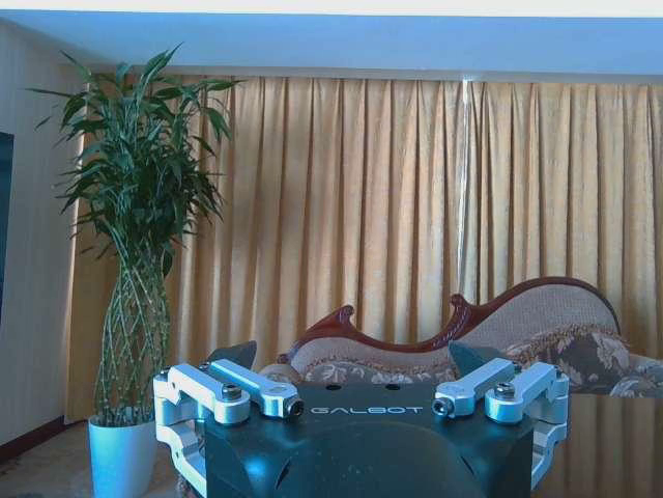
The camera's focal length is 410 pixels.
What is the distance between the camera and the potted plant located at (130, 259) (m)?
It's roughly 1.93 m from the lens.
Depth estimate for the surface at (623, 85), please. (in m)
It's roughly 2.67 m from the lens.
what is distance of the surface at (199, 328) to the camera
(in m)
That's 2.63 m.
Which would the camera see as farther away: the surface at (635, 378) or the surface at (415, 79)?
The surface at (415, 79) is further.
